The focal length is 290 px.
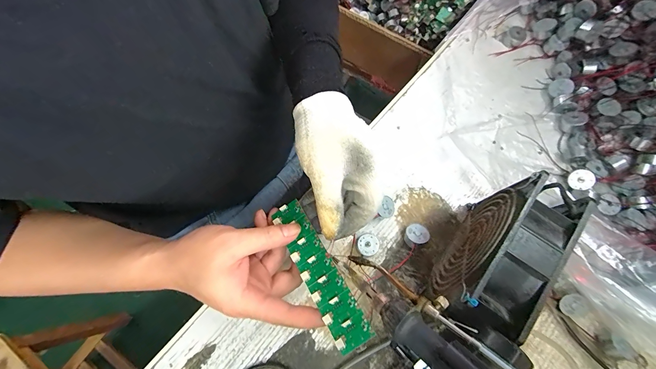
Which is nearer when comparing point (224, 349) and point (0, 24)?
point (0, 24)

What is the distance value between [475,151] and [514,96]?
97 millimetres

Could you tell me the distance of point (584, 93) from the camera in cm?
33.6

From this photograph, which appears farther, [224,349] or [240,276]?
[224,349]

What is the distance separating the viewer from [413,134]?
0.350 m

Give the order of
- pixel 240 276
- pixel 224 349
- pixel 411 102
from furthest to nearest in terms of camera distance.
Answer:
pixel 411 102 → pixel 224 349 → pixel 240 276

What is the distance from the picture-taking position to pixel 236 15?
0.272 metres

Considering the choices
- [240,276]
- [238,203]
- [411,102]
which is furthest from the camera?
[238,203]

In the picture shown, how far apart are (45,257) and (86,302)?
78.8 centimetres

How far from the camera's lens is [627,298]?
0.242m

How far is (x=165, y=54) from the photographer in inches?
9.53

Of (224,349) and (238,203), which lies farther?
(238,203)

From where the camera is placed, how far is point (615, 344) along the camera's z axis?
26.9cm

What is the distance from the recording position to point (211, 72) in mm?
280

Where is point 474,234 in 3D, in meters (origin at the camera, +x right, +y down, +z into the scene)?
(0.128, 0.044, 0.253)

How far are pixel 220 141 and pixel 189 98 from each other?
0.072 meters

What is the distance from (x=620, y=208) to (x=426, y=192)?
19.9 cm

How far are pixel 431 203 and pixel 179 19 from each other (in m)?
0.298

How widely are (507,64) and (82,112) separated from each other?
0.455 m

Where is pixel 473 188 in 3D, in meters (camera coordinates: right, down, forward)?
(0.169, 0.005, 0.333)

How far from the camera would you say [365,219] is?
0.253m

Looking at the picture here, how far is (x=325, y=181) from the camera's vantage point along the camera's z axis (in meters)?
0.242

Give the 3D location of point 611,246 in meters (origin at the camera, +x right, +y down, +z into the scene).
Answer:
(0.251, 0.055, 0.256)
